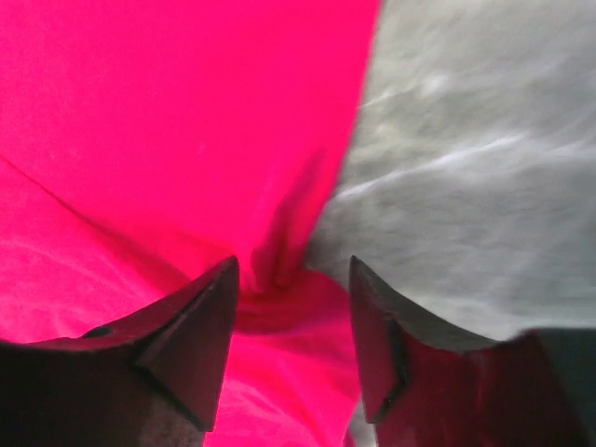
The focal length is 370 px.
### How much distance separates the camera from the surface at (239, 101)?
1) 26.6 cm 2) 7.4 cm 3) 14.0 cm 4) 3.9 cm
3)

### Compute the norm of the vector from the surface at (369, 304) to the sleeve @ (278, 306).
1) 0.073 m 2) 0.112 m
1)

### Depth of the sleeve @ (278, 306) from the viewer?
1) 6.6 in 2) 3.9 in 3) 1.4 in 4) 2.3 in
1)

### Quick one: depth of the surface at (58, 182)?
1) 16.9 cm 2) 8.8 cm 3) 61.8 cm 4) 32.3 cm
1)

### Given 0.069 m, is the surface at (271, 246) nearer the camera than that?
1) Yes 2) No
2)

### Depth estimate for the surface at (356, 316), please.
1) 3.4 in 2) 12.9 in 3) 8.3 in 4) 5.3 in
4)

